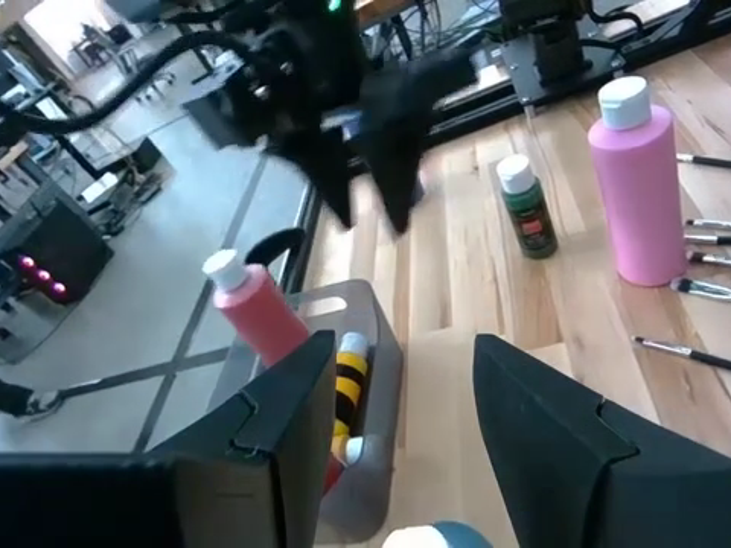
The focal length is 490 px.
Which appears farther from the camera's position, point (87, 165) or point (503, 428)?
point (87, 165)

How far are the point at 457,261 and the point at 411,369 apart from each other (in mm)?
133

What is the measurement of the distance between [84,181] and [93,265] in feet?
3.746

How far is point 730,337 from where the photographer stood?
334 mm

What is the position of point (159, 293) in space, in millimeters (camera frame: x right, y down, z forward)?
(-1153, 107, 2741)

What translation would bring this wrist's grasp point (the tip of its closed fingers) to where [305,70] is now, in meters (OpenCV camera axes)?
(-0.042, -0.129, 0.156)

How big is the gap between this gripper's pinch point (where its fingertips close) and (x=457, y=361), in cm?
32.8

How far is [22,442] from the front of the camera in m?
2.293

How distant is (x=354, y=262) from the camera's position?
594mm

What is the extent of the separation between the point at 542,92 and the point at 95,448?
7.046ft

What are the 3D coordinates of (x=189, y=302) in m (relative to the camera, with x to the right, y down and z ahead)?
(-0.897, 0.144, 2.507)

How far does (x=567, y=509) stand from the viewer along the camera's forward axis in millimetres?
67

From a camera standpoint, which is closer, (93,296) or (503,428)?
(503,428)

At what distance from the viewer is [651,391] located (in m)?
0.333

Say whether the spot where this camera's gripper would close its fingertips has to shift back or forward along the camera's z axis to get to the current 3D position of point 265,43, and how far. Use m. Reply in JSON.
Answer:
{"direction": "forward", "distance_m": 0.137}

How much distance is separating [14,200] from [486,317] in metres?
3.945

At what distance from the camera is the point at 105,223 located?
12.190ft

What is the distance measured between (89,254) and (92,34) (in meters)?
3.012

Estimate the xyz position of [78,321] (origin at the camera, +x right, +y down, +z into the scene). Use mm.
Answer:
(-1744, 292, 2964)

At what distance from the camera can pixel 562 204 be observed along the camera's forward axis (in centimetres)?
50.0

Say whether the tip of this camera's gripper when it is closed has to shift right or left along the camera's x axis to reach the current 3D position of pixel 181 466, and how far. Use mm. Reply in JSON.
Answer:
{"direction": "left", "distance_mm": 23}

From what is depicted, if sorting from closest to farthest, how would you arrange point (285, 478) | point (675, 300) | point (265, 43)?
1. point (285, 478)
2. point (265, 43)
3. point (675, 300)

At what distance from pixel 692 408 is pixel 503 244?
0.231 meters

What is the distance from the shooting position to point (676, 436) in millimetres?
63

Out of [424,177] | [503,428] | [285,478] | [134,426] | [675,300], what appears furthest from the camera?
[134,426]

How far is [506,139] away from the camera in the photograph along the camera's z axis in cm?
62.9

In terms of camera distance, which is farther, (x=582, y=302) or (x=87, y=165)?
(x=87, y=165)
